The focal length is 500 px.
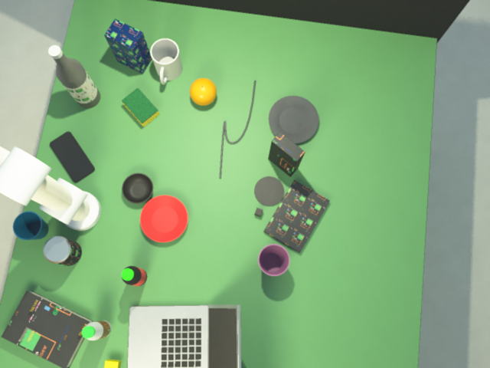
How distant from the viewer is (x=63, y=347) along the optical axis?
137.9 centimetres

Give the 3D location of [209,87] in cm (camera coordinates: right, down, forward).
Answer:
(-10.7, -29.2, 151.9)

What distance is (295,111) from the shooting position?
157.7 centimetres

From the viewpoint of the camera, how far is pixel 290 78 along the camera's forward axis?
1.607 metres

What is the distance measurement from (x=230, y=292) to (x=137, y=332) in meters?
0.284

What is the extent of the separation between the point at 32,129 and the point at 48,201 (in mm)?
1150

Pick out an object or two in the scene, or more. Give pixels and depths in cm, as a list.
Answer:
- plate (294,118): 157.2 cm
- coaster (269,191): 151.8 cm

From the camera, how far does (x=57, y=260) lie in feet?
4.461

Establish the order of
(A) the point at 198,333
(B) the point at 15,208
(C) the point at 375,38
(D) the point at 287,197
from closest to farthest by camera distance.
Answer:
1. (A) the point at 198,333
2. (D) the point at 287,197
3. (C) the point at 375,38
4. (B) the point at 15,208

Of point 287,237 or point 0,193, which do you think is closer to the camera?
point 287,237

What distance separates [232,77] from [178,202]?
0.439 metres

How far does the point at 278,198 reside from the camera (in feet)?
4.965

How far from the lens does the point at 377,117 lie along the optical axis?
1580 millimetres

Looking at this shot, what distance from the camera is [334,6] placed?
155.3 cm

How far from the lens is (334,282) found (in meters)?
1.463

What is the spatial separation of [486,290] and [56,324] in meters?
1.658

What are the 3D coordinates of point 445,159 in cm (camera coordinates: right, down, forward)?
(87.2, -10.8, 219.3)

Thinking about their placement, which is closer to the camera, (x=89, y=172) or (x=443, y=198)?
(x=89, y=172)
